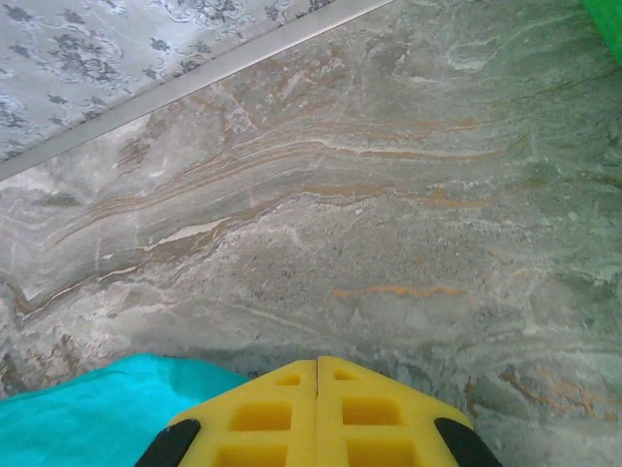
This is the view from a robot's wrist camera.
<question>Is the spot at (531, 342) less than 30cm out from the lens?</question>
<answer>yep</answer>
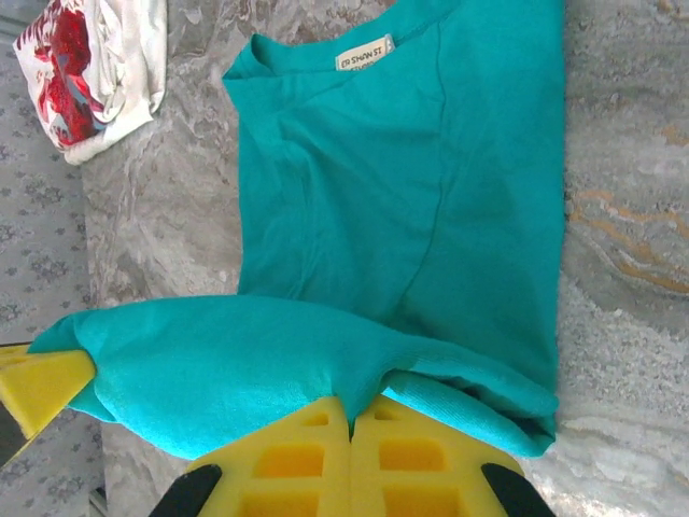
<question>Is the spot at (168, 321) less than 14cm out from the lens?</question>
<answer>nope</answer>
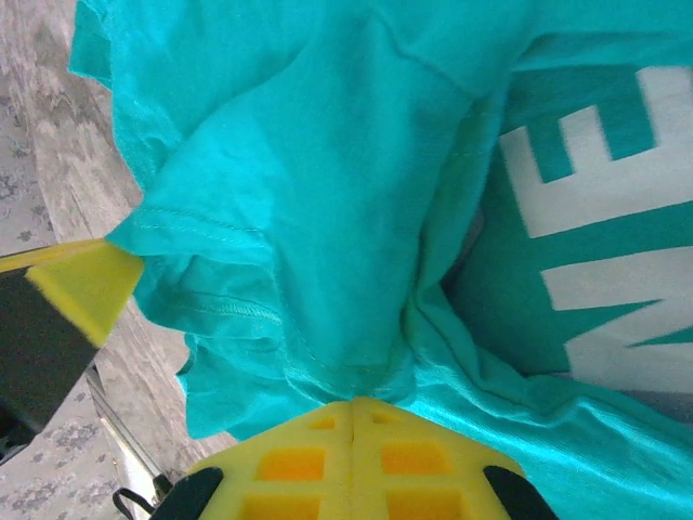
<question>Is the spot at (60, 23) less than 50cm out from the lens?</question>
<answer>yep</answer>
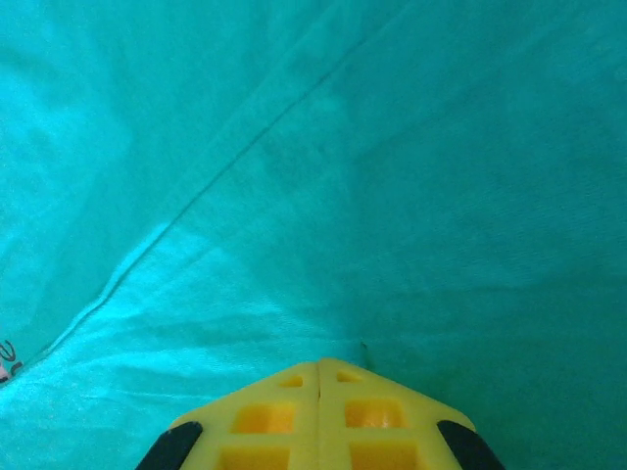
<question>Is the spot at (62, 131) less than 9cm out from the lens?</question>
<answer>nope</answer>
